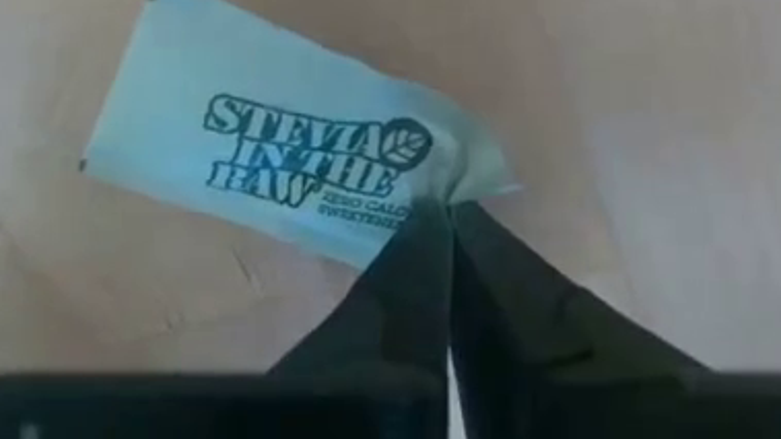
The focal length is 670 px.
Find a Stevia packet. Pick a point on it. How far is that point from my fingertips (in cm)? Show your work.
Where the fingertips would meet: pixel (442, 235), depth ≈ 10.9 cm
Stevia packet: pixel (277, 155), depth ≈ 10.2 cm
Ahead = object depth − fingertip depth = 10.2 − 10.9 = -0.7 cm
Right of the fingertips ≈ -2.6 cm
Down from the fingertips ≈ -1.3 cm
Total distance = √(ahead² + right² + down²) = √((-0.7)² + (-2.6)² + (-1.3)²) = 3.0 cm
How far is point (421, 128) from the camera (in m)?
0.099
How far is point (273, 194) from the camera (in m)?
0.105
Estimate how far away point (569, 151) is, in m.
0.100
